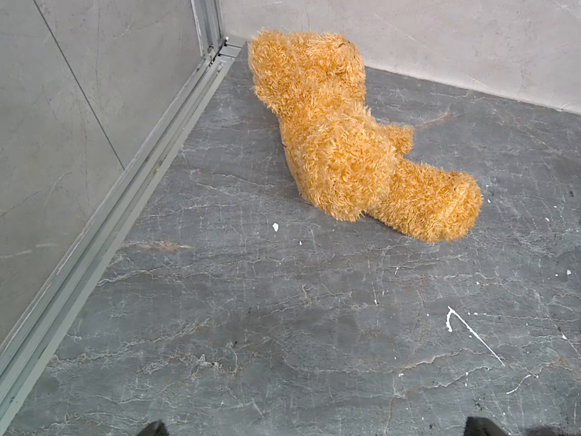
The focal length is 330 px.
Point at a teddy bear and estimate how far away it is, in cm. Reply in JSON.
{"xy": [355, 174], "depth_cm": 21.8}
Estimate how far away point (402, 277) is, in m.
0.341
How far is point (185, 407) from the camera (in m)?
0.268
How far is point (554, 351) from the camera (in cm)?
31.5
